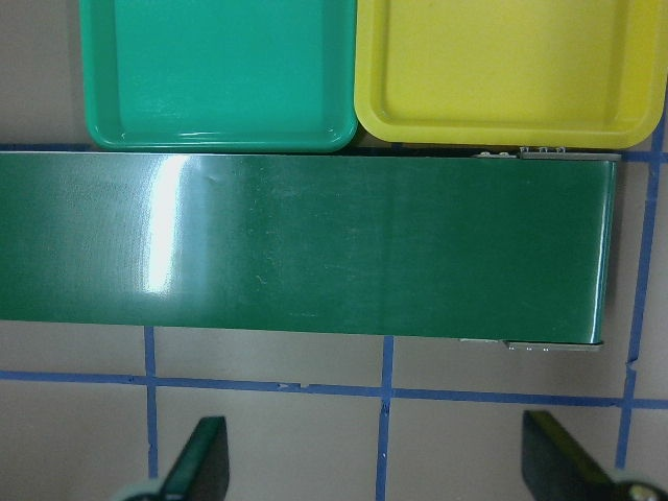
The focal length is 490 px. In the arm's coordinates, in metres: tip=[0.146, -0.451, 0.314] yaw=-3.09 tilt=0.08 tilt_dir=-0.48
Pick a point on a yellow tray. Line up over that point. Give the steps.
Yellow tray: at (455, 72)
Spot straight below the gripper: (371, 297)
Error right in the picture ≈ 0.081 m
Error up in the picture ≈ 0.197 m
Picture right, in the arm's axes = (cos(yaw), sin(yaw)) = (cos(-3.09), sin(-3.09)) = (-0.999, -0.052)
Picture up, in the arm's axes = (-sin(yaw), cos(yaw)) = (0.052, -0.999)
Move = error right × picture right + error up × picture up = 0.081 × (-0.999, -0.052) + 0.197 × (0.052, -0.999) = (-0.071, -0.201) m
Goal = tip + move = (0.146, -0.451) + (-0.071, -0.201) = (0.075, -0.652) m
Length of the move = √((-0.071)² + (-0.201)²) = 0.213 m
Already lined up (within 0.02 m)? 0.213 ≥ 0.02, so no
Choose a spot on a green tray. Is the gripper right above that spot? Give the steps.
Green tray: at (210, 75)
Spot straight below the gripper: (371, 297)
Error right in the picture ≈ -0.149 m
Error up in the picture ≈ 0.205 m
Picture right, in the arm's axes = (cos(yaw), sin(yaw)) = (cos(-3.09), sin(-3.09)) = (-0.999, -0.052)
Picture up, in the arm's axes = (-sin(yaw), cos(yaw)) = (0.052, -0.999)
Move = error right × picture right + error up × picture up = -0.149 × (-0.999, -0.052) + 0.205 × (0.052, -0.999) = (0.160, -0.197) m
Goal = tip + move = (0.146, -0.451) + (0.160, -0.197) = (0.306, -0.648) m
Length of the move = √(0.160² + (-0.197)²) = 0.254 m
Lined up (within 0.02 m)? 0.254 ≥ 0.02, so no
